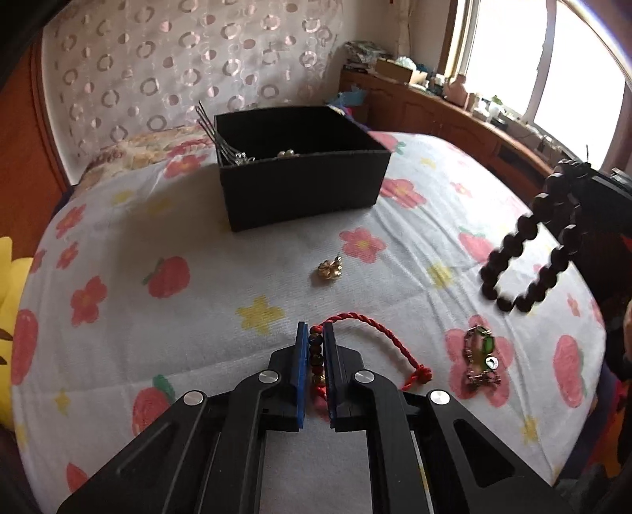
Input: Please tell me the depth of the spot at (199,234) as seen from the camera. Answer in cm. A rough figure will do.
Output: 17 cm.
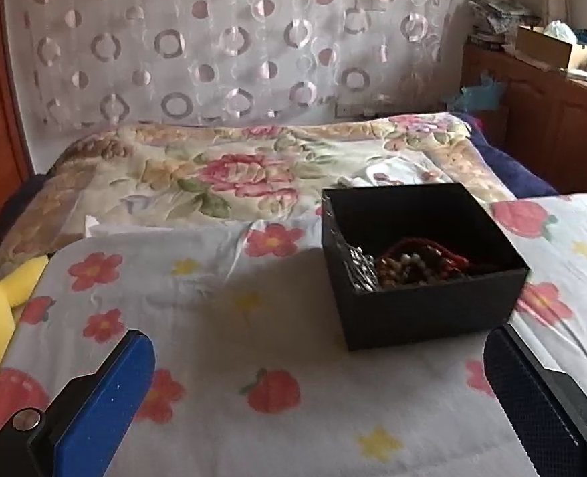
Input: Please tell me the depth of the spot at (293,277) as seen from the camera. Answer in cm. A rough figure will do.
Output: 34 cm.
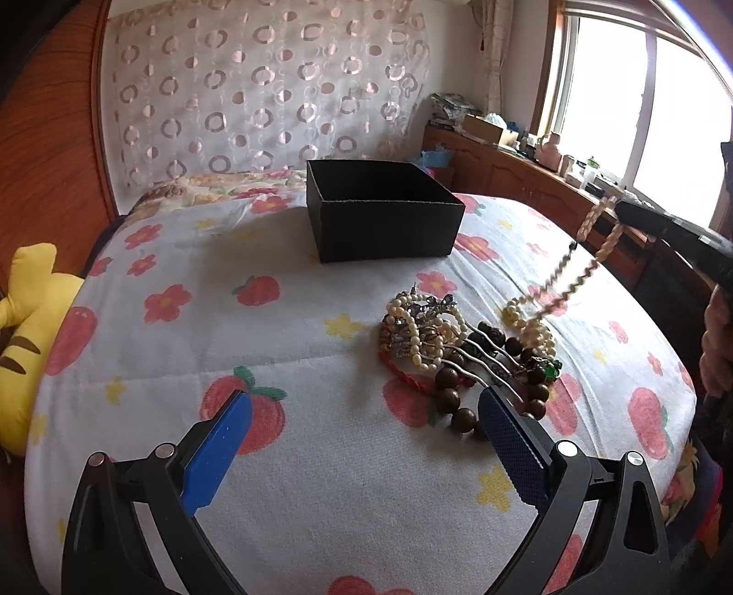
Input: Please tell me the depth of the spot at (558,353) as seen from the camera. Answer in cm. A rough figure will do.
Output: 19 cm.
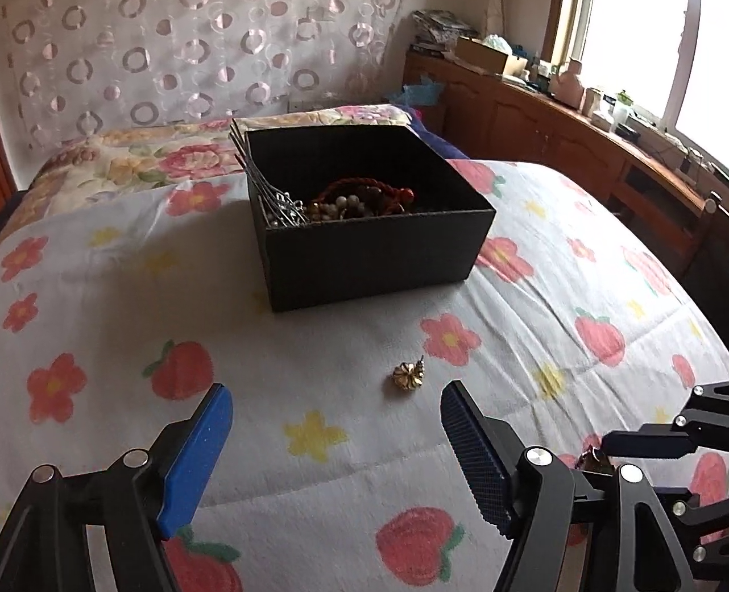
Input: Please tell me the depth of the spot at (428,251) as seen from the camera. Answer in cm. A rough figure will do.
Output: 19 cm.
